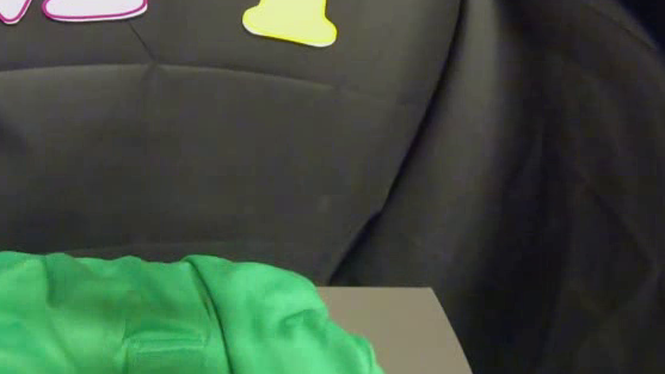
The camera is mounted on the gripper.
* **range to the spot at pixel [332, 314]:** 22 cm
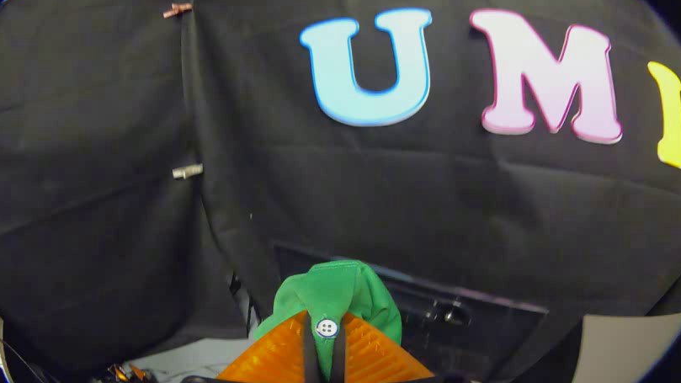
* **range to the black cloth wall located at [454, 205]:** 61 cm
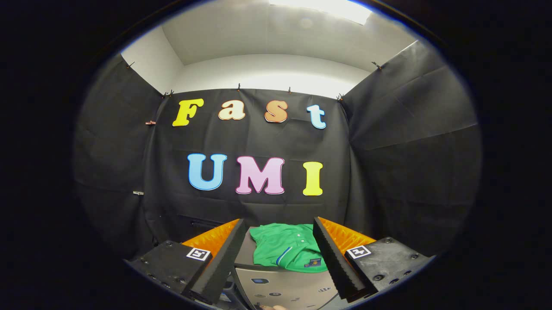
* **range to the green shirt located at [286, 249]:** 34 cm
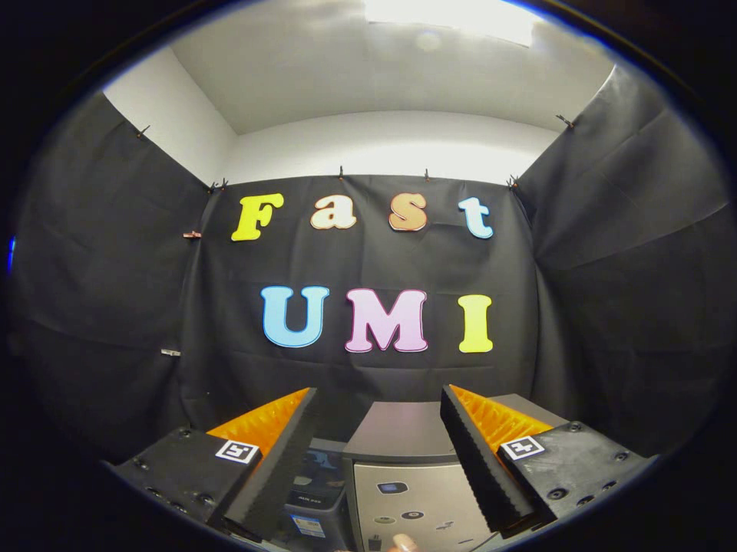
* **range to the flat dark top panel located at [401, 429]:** 40 cm
